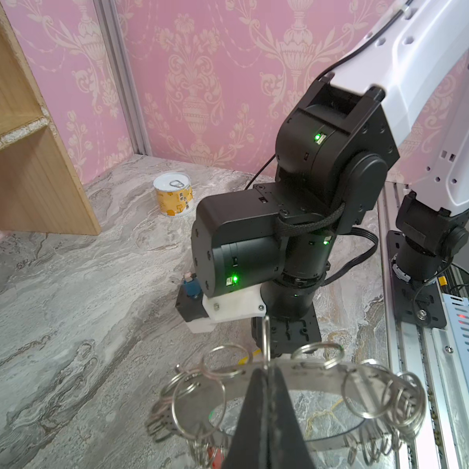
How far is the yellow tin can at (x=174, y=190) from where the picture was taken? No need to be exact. 541 millimeters.
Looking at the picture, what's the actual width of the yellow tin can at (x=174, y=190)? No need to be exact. 72 millimeters.
